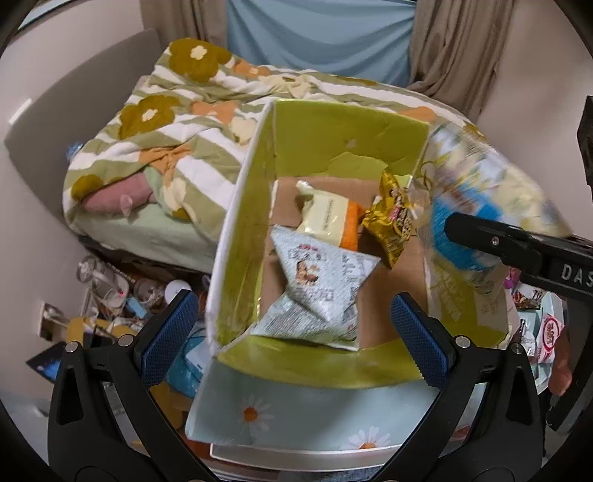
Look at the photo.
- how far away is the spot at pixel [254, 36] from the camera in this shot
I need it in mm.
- roughly 1014 mm
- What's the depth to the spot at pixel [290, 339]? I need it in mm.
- roughly 200 mm
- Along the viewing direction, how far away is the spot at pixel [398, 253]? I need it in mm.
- roughly 281 mm
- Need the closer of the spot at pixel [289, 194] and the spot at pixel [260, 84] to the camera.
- the spot at pixel [289, 194]
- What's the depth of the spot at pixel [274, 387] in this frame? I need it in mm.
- roughly 210 mm
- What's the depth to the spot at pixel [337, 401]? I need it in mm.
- roughly 202 mm
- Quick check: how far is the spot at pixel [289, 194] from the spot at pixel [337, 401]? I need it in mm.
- roughly 286 mm
